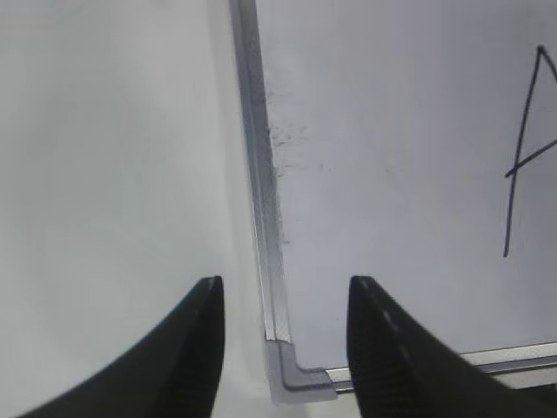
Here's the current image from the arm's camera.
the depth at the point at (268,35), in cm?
29.6 centimetres
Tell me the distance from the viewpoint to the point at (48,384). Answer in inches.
12.8 inches
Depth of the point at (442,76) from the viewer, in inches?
12.0 inches
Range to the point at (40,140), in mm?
302 millimetres
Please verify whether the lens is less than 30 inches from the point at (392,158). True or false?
true
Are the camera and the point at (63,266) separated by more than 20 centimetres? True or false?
true
